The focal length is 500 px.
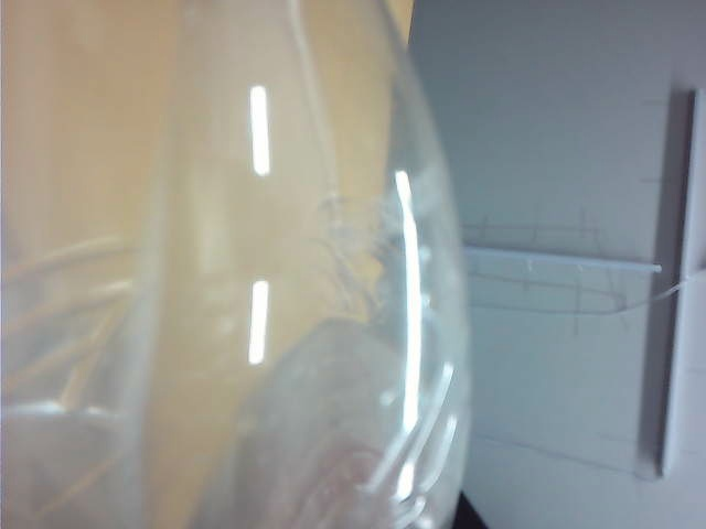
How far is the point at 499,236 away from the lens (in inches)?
66.86

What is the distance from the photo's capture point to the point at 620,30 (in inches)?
63.23

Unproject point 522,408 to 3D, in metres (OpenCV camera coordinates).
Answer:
(0.520, 0.465, 1.608)

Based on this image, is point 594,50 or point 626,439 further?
point 594,50

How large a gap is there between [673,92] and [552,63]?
376 millimetres

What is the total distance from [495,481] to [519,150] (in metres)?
1.085

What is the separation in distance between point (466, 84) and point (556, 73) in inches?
11.62

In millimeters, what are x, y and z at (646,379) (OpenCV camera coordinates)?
(855, 347, 1498)

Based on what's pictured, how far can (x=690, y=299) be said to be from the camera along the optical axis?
1.466 m

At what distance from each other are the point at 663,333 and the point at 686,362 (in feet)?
0.320

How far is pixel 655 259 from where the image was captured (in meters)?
1.523

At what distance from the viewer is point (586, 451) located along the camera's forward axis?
153.9cm

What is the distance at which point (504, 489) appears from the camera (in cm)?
159.8

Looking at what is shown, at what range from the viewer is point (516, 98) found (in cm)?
171.2

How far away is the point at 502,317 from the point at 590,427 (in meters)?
0.414

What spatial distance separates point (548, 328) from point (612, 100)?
2.481ft

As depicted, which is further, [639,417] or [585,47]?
[585,47]

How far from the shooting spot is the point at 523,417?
1605mm

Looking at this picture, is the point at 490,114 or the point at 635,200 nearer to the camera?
the point at 635,200

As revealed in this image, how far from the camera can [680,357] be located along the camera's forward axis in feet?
4.818

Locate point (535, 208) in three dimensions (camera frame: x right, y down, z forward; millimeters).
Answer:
(584, -179, 1667)
